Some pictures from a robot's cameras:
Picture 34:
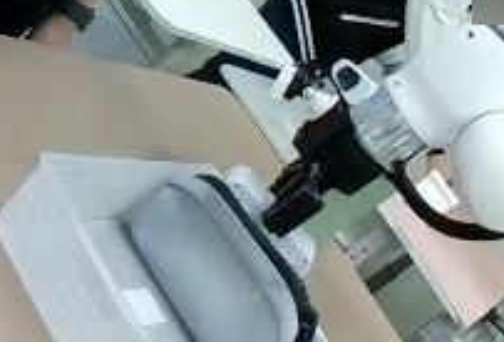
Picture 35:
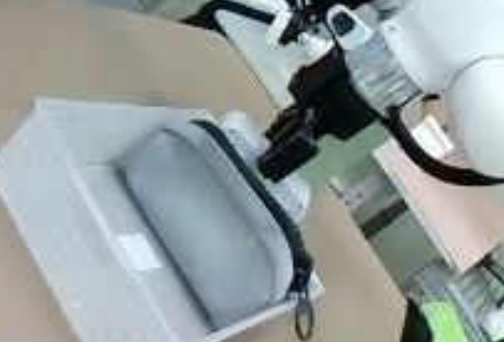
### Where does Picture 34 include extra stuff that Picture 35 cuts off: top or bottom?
Top

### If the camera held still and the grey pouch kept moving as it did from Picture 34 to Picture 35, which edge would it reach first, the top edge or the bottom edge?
The top edge

